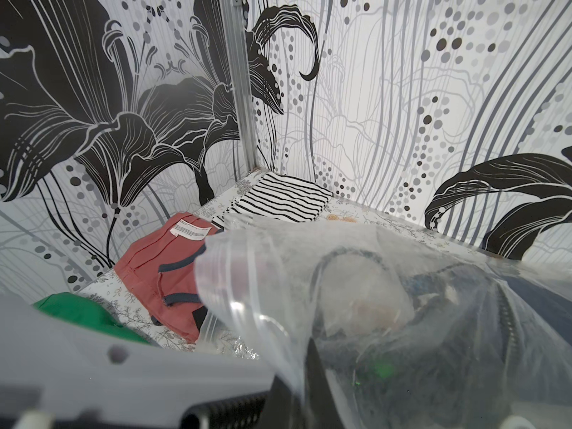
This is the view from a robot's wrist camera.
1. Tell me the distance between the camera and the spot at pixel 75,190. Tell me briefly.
It's 44.9 cm away.
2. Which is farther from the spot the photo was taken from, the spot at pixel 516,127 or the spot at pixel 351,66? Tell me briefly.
The spot at pixel 351,66, by depth.
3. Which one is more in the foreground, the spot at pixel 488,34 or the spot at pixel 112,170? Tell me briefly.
The spot at pixel 488,34 is the nearer one.
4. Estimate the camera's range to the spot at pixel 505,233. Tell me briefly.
Looks like 46.3 cm.
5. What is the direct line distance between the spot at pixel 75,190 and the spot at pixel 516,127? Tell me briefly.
They're about 77.1 cm apart.
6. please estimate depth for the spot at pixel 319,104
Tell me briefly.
57.0 cm.
